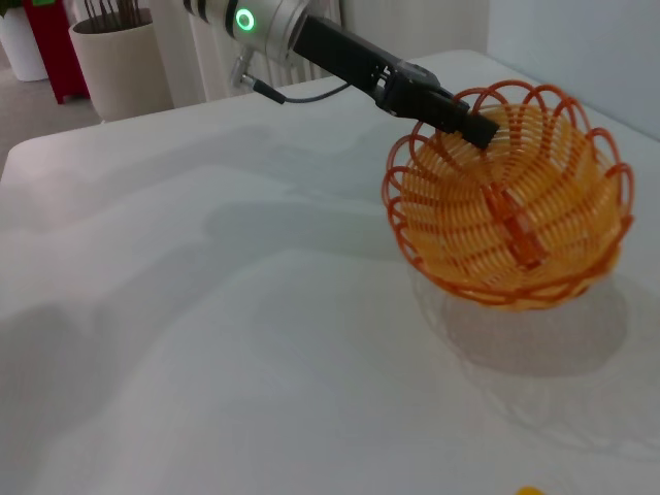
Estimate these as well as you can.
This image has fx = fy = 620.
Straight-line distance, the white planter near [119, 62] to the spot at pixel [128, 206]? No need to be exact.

54 inches

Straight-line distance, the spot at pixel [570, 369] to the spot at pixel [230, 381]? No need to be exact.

8 inches

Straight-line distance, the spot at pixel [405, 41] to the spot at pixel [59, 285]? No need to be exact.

43 inches

